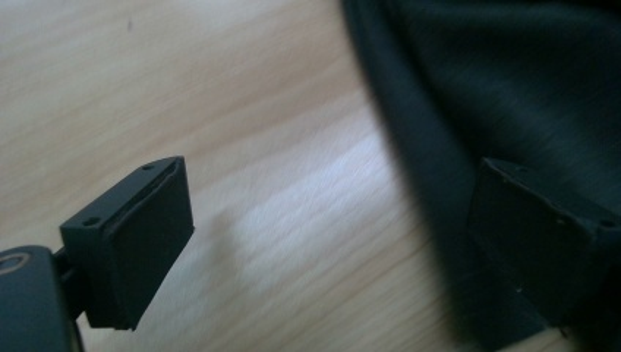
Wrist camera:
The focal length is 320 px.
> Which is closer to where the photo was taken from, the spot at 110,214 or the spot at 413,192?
spot at 110,214
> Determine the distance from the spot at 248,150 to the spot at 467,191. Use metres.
0.086
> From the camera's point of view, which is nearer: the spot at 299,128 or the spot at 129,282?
spot at 129,282
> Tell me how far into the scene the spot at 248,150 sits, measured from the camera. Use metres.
0.127
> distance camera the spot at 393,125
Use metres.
0.131
